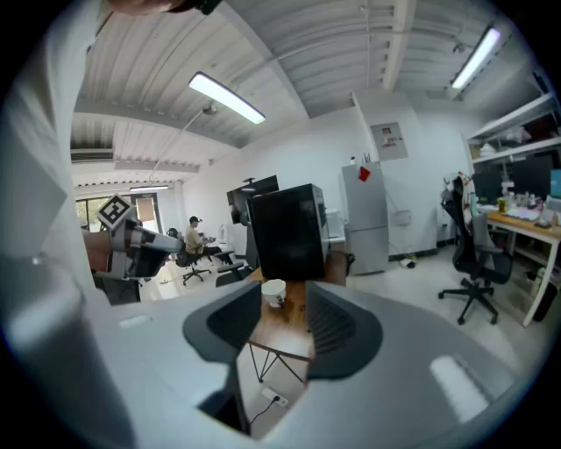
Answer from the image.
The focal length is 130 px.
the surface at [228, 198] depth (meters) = 2.62
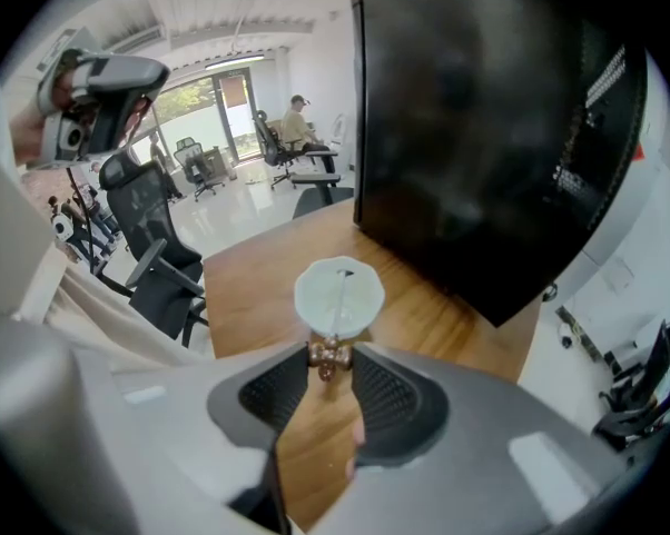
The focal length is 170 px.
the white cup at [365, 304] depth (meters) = 0.22
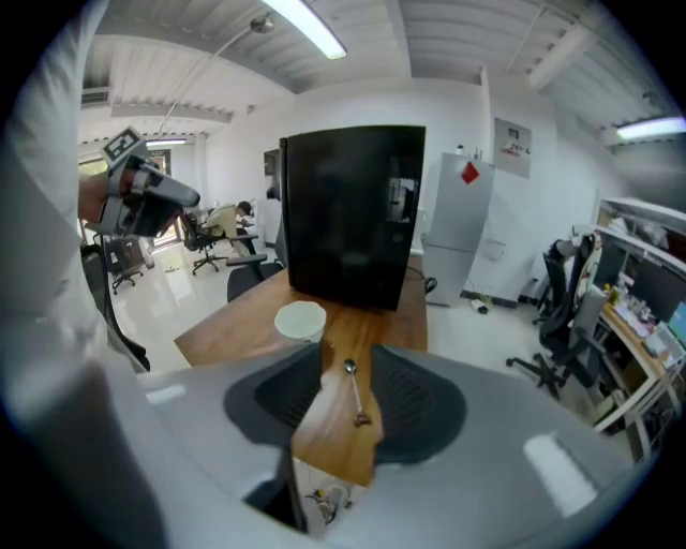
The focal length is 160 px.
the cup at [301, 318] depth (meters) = 0.36
